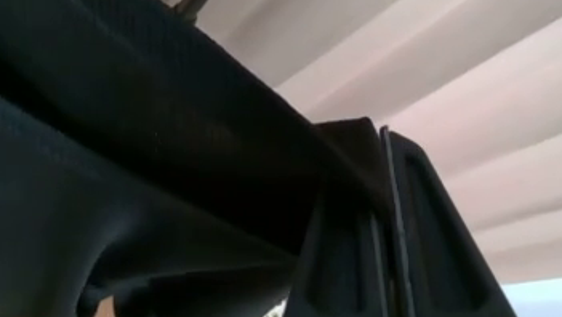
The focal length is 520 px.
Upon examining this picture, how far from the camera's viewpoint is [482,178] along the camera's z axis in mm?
974

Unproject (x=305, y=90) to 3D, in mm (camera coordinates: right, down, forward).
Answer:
(47, -125, 963)

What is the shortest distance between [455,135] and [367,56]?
217 millimetres

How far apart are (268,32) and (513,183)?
53.4 centimetres

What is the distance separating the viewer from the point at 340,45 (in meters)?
0.83

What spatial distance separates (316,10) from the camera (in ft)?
2.69

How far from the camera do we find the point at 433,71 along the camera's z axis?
79.9cm

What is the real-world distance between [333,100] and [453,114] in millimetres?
222

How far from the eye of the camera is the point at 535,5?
2.088 ft

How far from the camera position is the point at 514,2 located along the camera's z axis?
65.0 centimetres

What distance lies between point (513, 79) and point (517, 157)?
200 mm

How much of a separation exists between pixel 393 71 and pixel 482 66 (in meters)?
0.16

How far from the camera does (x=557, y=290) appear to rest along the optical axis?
3.756 feet

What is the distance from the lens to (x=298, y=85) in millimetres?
955

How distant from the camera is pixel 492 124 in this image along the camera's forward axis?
33.11 inches

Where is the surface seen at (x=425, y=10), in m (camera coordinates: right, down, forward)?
(0.205, -0.210, 0.723)

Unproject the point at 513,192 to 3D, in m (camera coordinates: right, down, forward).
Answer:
(0.454, 0.067, 0.968)
